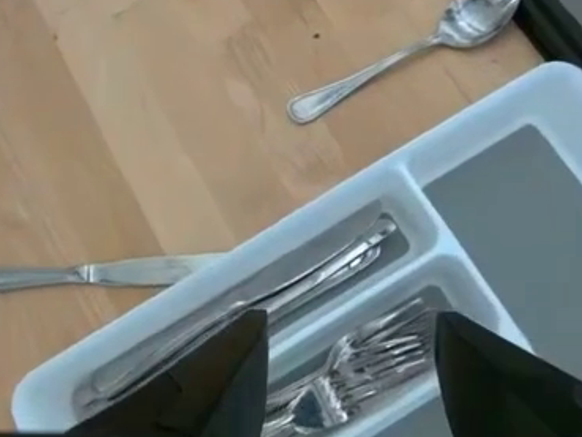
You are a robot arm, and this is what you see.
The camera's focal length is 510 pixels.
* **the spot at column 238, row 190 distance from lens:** 13.9 inches
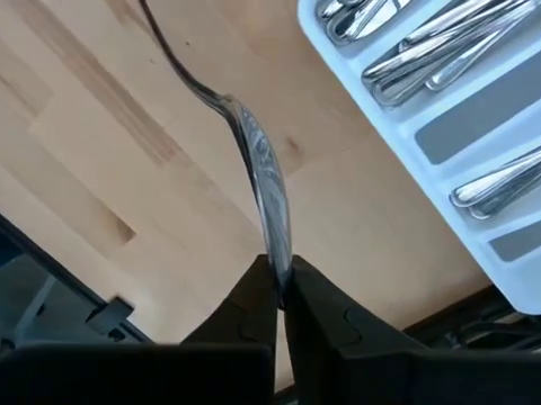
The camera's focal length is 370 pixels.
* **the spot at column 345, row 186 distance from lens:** 12.2 inches
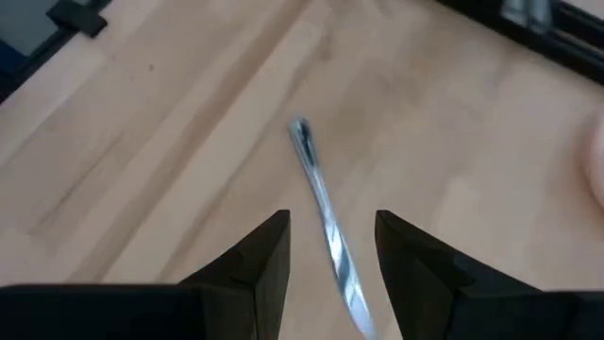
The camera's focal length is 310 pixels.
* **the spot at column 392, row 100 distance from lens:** 13.3 inches
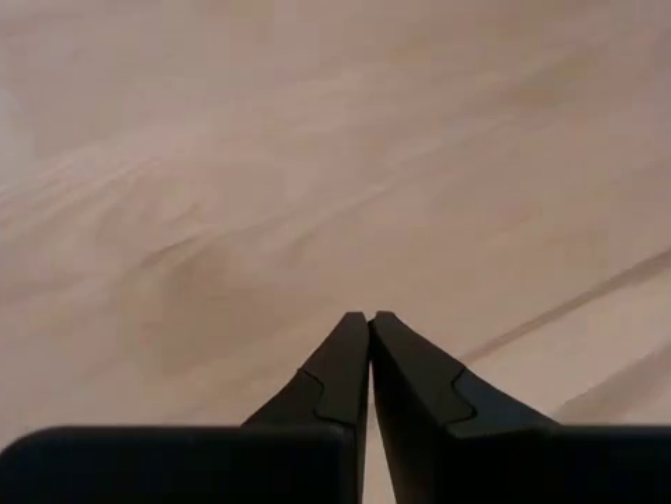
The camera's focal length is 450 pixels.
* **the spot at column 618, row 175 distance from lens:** 9.5 inches
